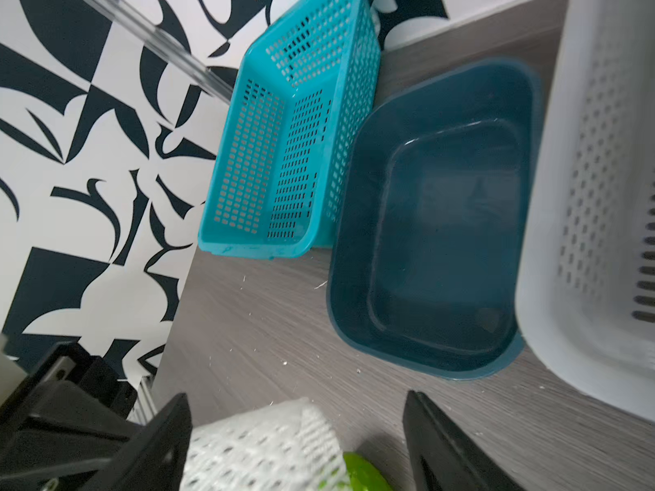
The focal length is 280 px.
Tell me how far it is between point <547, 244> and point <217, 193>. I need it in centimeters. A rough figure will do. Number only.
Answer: 42
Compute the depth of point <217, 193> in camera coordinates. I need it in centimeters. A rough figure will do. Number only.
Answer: 44
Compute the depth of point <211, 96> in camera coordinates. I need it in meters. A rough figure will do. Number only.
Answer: 0.69
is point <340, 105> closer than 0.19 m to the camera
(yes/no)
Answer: No
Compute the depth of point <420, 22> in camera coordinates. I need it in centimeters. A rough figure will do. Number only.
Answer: 39
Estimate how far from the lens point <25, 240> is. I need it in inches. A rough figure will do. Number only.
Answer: 19
